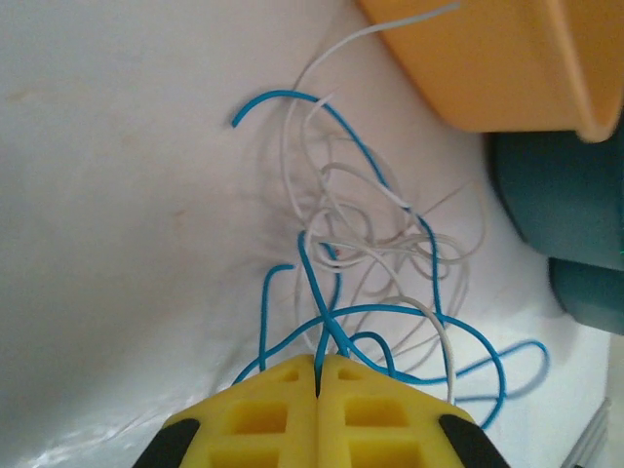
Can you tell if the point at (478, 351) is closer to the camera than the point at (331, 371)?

nope

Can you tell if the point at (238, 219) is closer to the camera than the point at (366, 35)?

yep

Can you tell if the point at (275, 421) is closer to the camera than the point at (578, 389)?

yep

